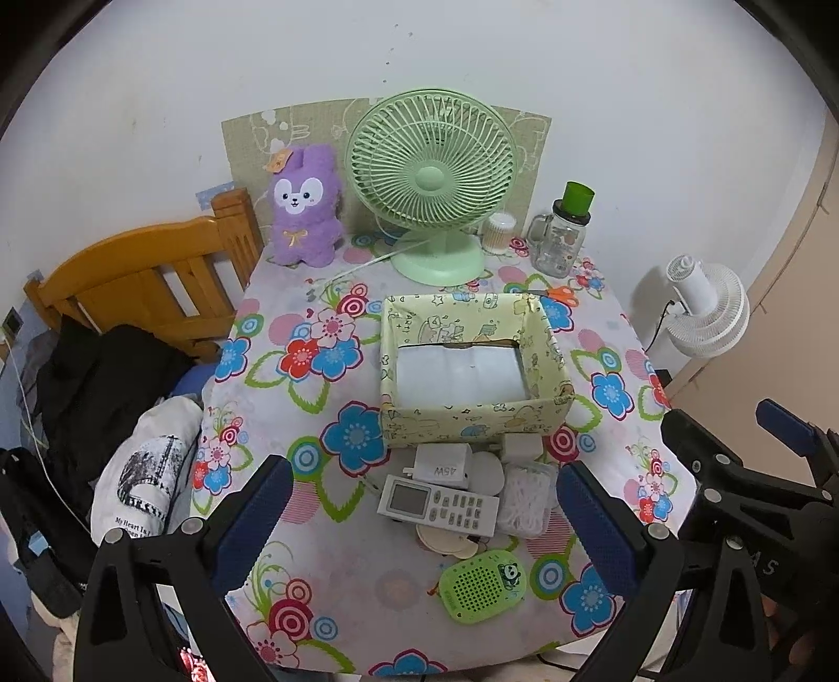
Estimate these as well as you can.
- Copying the photo's arrangement of the purple plush rabbit and the whole white remote onto a shelf, which side would the whole white remote occupy, right or left?
- right
- Reading the objects left to right like words in a sentence, does the white charger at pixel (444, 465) come before or after the purple plush rabbit?
- after
- Starting at the camera, which would the arm touch after the longer straight move, the purple plush rabbit or the whole white remote?
- the purple plush rabbit
- Comparing closeness to the camera, which of these claims is a mistake: the purple plush rabbit is nearer or the whole white remote is nearer?
- the purple plush rabbit is nearer
